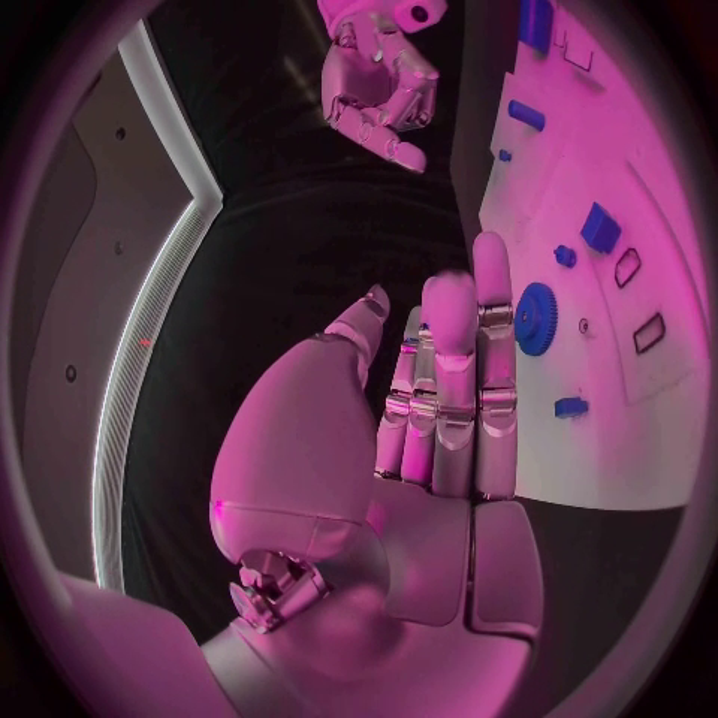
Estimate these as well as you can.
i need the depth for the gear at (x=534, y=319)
15.3 cm

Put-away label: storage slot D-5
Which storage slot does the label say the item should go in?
The label says it should go in storage slot D-5.

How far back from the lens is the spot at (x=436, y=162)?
97.4 cm

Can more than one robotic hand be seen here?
Yes, two are visible.

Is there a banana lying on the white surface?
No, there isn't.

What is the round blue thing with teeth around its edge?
It is a blue gear.

